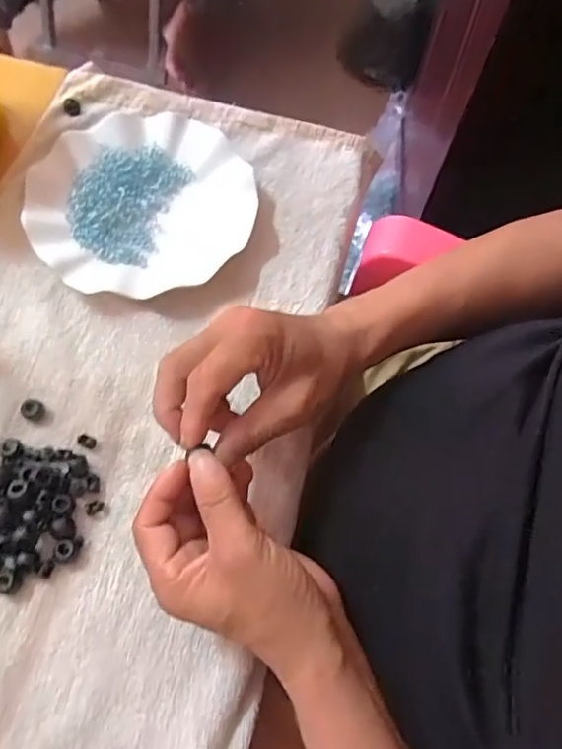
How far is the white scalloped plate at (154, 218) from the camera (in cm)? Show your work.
Edges: (22, 206), (258, 206)
Physical size ~ 19.7 cm
Apparent size = 258 - 22 = 236 px
Focal length ~ 570 px
Depth = focal length * physical size / apparent size = 570 * 19.7 / 236 = 47.6 cm
